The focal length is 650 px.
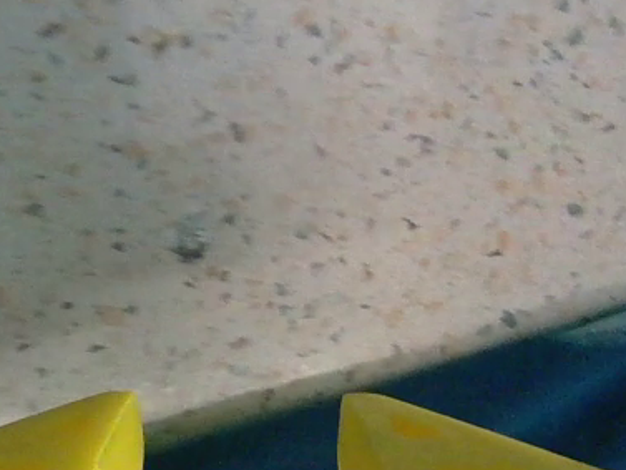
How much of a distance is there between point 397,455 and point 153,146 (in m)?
0.058

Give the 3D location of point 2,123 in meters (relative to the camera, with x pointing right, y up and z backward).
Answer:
(-0.046, 0.017, -0.091)

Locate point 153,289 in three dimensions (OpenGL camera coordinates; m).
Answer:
(-0.027, -0.009, -0.109)

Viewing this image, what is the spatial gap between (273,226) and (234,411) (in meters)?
0.036

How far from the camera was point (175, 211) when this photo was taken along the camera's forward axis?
106 millimetres

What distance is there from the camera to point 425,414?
0.086 metres

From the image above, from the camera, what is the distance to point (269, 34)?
103 millimetres

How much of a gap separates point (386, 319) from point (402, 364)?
11 mm

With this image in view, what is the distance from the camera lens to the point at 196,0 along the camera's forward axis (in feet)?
0.318

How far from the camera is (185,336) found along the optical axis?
11.4 cm

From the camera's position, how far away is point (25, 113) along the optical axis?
3.62 inches

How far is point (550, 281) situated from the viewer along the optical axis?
144mm

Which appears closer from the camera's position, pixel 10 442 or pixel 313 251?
pixel 10 442

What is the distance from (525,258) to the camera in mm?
139

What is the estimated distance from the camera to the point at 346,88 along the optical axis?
112 mm

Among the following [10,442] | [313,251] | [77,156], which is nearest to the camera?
[10,442]

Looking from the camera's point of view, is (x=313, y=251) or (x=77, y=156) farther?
(x=313, y=251)

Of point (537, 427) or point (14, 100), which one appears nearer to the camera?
point (14, 100)

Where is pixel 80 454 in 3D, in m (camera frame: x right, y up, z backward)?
(-0.026, -0.024, -0.070)

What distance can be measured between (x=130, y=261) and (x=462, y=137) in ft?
0.214

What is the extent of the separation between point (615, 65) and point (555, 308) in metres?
0.051

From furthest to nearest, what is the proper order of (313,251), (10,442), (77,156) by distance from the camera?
(313,251), (77,156), (10,442)
